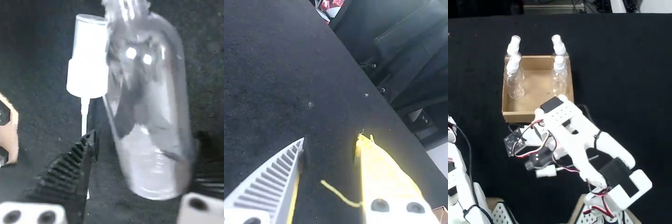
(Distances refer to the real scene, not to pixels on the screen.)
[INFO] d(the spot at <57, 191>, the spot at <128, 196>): 11.7 cm
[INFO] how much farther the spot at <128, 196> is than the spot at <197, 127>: 5.7 cm
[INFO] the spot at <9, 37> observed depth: 13.9 cm
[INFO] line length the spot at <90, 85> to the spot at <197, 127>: 7.3 cm
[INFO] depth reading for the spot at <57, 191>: 8.9 cm
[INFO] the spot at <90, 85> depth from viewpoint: 11.9 cm
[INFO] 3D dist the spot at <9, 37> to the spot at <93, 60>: 6.6 cm
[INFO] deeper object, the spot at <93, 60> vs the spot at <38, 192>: the spot at <93, 60>
